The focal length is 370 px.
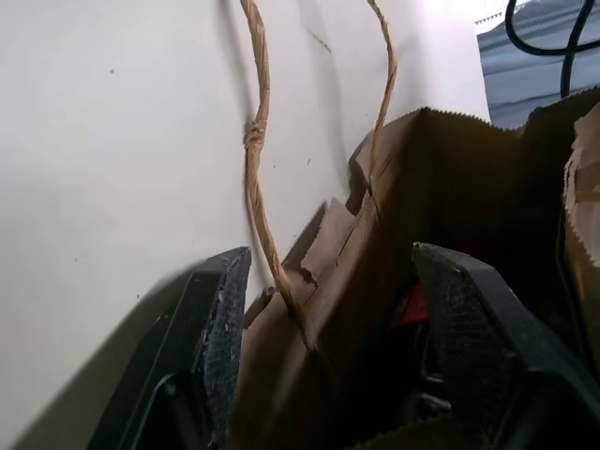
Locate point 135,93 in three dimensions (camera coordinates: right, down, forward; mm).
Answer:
(-37, -31, 84)

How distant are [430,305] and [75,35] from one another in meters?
0.103

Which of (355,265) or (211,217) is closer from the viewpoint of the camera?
(211,217)

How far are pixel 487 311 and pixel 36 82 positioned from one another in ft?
0.312

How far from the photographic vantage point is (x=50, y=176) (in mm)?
69

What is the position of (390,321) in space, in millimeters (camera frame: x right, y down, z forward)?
(41, 41, 160)

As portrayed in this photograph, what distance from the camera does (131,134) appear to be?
8.3 cm

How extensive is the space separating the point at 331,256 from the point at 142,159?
0.076m

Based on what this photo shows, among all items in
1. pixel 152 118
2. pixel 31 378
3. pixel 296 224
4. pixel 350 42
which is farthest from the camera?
pixel 350 42

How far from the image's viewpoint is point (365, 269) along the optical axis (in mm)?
151

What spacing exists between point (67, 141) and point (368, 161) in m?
0.128

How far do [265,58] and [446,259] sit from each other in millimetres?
83

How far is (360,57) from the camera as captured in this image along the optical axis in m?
0.185

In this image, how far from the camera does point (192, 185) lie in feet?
0.313

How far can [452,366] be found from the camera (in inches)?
3.25

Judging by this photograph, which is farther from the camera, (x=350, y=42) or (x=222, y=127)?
(x=350, y=42)

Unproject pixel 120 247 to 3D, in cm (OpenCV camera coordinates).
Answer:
(-3.8, 0.5, 7.8)

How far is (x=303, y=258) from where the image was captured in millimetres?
129

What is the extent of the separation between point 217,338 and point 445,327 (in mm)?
53

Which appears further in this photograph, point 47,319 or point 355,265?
point 355,265

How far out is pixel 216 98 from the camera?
0.104 m

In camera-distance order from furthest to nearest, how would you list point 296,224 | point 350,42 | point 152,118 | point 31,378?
point 350,42 > point 296,224 > point 152,118 > point 31,378

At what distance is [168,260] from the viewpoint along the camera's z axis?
87 mm
